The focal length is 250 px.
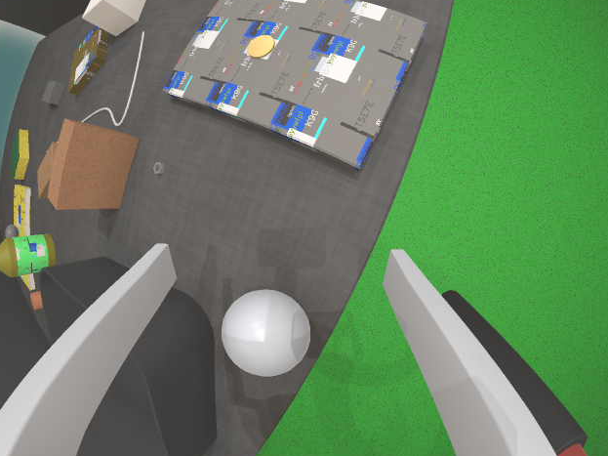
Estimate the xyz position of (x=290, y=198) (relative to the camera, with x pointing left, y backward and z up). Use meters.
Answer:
(0.009, -0.170, 0.020)

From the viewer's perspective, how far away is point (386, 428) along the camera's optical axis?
79.5 centimetres

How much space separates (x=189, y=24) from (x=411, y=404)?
1.210m

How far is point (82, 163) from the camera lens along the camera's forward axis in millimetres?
152

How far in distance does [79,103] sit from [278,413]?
47.8 centimetres

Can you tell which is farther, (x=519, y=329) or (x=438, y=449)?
(x=438, y=449)

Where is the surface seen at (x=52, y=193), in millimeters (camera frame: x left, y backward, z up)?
(221, -141, 30)

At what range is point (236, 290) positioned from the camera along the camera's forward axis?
0.185 meters

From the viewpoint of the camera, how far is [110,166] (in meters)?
0.183

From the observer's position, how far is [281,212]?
0.565 feet

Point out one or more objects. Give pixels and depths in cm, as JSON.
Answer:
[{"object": "coin", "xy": [261, 46], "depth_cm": 15.0}, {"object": "block", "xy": [119, 16], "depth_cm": 17.9}, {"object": "box", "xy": [90, 167], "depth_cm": 16.1}, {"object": "nut", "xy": [157, 169], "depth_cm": 19.6}, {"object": "book", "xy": [305, 69], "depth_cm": 14.6}, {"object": "ball", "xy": [265, 333], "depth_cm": 12.5}]

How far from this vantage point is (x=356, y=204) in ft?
0.524

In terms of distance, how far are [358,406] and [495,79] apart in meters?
1.350

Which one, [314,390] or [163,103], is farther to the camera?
[314,390]

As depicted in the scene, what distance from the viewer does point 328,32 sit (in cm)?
13.9

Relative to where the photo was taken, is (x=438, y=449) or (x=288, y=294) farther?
(x=438, y=449)

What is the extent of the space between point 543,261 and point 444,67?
2.544 ft

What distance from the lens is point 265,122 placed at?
0.155m
